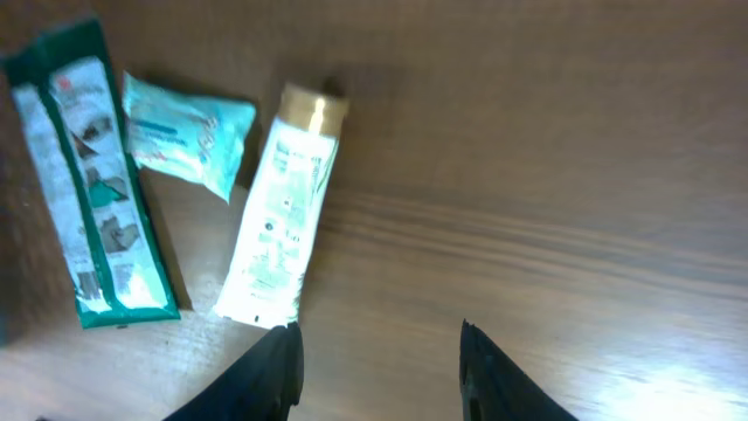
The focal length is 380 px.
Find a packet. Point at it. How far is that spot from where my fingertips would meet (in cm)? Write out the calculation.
Where the fingertips would meet: pixel (369, 349), depth ≈ 9.5 cm
Packet: pixel (188, 129), depth ≈ 31.0 cm
Ahead = object depth - fingertip depth = 31.0 - 9.5 = 21.5 cm
Right of the fingertips ≈ -14.9 cm
Down from the fingertips ≈ -10.1 cm
Distance = √(ahead² + right² + down²) = √(21.5² + (-14.9)² + (-10.1)²) = 28.0 cm
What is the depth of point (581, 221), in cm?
25.8
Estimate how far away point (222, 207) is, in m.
0.349
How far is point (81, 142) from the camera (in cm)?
36.2
